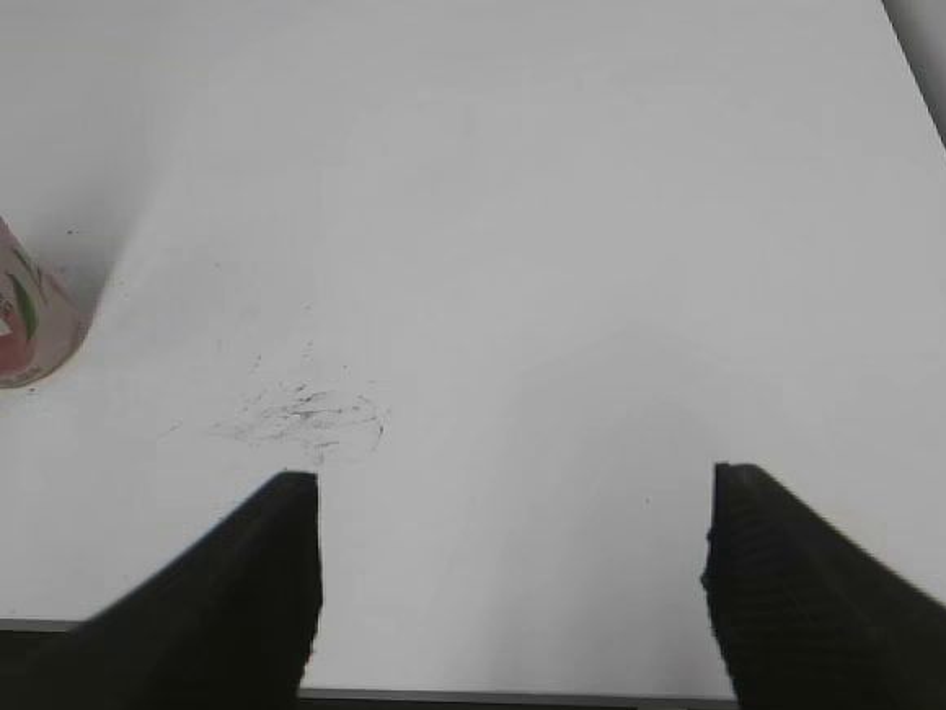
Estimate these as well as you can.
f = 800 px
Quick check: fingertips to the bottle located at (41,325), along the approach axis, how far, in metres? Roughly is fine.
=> 0.28 metres.
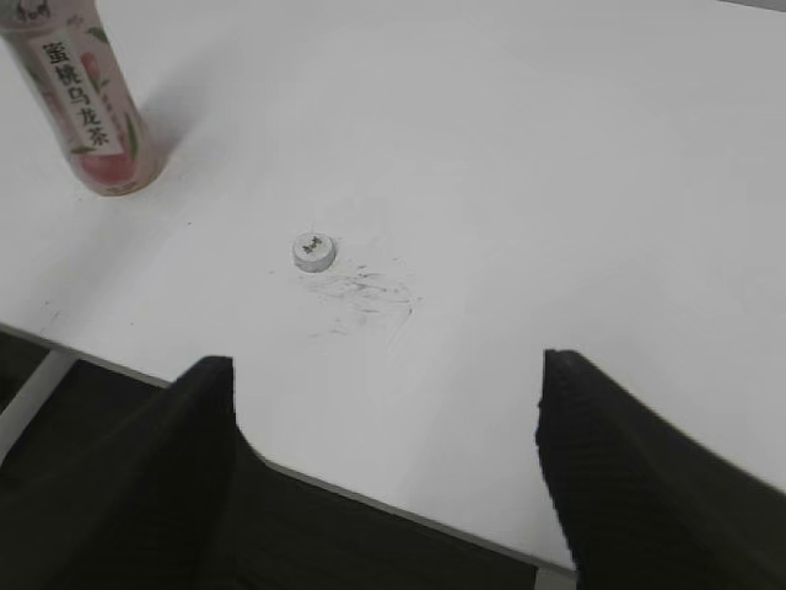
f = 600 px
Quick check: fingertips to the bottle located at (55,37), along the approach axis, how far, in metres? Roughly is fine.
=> 0.30 metres.
